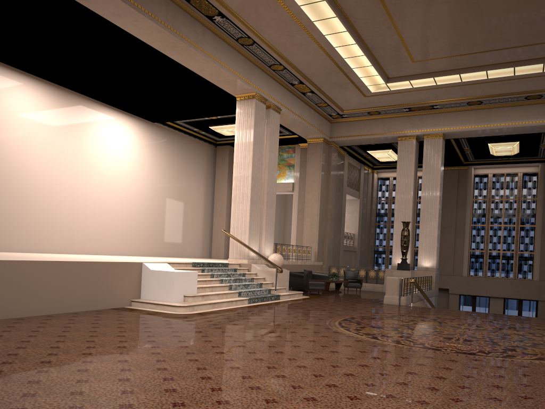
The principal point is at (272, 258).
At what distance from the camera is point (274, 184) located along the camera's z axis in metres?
16.2

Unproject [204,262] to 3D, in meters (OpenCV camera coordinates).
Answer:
(-1.92, 0.13, 13.24)

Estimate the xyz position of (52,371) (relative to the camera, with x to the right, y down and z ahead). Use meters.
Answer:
(-2.18, 1.12, 4.66)

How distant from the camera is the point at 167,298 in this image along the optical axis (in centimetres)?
1010

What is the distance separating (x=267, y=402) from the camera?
4022 mm

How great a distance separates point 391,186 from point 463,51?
13156 millimetres

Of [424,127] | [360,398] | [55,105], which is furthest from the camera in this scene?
[424,127]

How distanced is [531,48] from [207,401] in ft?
46.1

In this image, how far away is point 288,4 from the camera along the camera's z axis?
11.3 metres

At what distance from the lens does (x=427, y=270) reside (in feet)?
60.6

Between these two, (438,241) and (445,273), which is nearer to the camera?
(438,241)

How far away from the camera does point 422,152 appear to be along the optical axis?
2150cm

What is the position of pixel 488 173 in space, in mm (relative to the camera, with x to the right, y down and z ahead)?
(11139, -4385, 24201)

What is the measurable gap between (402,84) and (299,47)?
4388 mm

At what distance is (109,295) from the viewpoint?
966 cm

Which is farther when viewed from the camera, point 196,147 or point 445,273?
point 445,273

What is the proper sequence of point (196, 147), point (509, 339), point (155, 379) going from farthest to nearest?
point (196, 147)
point (509, 339)
point (155, 379)

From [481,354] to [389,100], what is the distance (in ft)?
43.3

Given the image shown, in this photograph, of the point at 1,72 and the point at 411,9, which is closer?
the point at 411,9

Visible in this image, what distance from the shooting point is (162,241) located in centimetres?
1962

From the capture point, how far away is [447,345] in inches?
288

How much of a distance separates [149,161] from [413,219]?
10.9 m

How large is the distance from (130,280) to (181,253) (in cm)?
1071
